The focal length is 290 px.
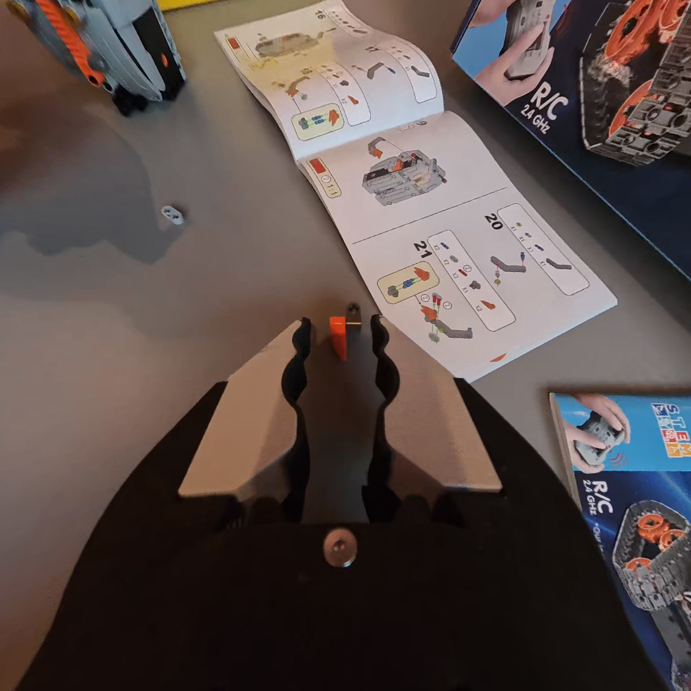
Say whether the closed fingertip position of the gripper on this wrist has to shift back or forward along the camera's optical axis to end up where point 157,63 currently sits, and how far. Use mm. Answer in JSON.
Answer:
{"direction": "forward", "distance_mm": 56}

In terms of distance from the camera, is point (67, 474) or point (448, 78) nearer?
point (67, 474)

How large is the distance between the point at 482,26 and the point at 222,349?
26.7 cm

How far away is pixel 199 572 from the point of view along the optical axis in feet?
0.155

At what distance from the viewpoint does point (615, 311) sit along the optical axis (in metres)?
0.166

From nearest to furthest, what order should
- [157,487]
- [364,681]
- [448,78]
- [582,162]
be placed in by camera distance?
[364,681] → [157,487] → [582,162] → [448,78]

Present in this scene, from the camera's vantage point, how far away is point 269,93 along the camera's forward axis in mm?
204

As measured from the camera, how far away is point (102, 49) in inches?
7.18

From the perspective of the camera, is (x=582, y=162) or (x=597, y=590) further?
(x=582, y=162)

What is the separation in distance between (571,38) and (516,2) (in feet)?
0.149

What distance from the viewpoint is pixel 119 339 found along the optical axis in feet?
0.527

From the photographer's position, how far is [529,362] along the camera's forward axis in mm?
157

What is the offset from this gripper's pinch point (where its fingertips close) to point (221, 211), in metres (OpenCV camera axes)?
(-0.080, -0.075, 0.039)

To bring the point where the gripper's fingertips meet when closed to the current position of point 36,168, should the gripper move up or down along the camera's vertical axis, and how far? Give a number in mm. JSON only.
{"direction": "up", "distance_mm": 112}

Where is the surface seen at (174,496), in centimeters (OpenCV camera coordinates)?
(-3.6, 3.2, 6.2)

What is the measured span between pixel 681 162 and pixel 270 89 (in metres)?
0.244

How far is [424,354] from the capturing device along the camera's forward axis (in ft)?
0.348

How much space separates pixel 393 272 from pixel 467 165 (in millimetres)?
99

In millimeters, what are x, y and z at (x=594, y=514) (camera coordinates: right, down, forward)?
(111, 75, 129)

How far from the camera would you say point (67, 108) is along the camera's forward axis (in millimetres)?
227

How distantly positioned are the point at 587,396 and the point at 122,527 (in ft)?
0.613

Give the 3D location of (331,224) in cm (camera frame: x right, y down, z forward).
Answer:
(-0.9, -7.8, 18.8)

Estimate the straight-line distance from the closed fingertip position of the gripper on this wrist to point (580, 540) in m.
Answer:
0.120

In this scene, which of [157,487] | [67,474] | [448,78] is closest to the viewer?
[157,487]

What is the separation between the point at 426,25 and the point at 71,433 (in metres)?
0.414

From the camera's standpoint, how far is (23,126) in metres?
0.220

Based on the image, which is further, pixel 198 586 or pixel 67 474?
pixel 67 474
